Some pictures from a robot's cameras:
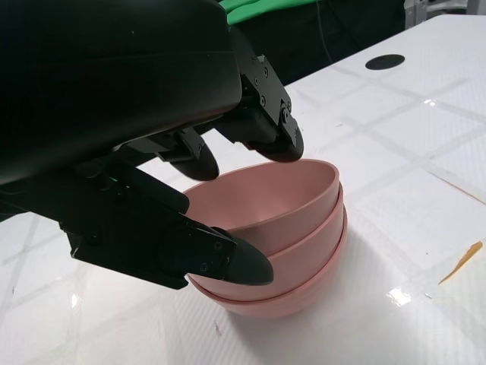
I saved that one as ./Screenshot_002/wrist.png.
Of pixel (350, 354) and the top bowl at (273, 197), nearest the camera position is pixel (350, 354).
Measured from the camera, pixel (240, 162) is 397 mm away.
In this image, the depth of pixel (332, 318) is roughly 208 mm.
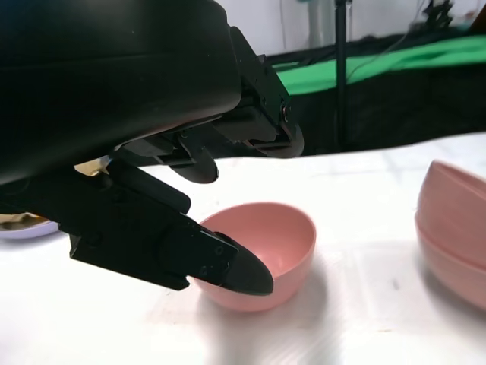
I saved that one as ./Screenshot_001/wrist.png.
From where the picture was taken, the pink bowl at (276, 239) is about 303 mm away.
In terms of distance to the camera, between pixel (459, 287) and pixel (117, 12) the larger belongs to pixel (459, 287).
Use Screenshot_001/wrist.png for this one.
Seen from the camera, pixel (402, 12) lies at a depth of 1414 mm.
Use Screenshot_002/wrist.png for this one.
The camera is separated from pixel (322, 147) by 367 mm.
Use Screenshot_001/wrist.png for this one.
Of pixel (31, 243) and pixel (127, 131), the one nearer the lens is pixel (127, 131).
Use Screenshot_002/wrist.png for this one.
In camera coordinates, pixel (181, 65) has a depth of 72 mm.
